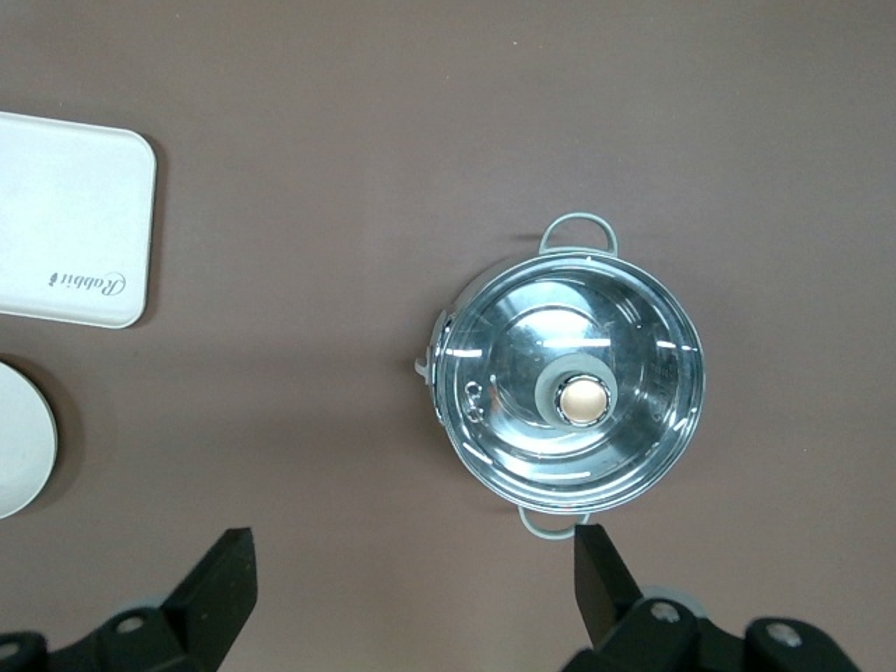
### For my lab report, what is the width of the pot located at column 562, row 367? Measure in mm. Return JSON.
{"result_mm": 243}

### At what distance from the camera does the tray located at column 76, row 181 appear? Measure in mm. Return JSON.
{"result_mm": 595}

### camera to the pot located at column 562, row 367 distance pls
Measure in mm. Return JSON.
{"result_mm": 454}

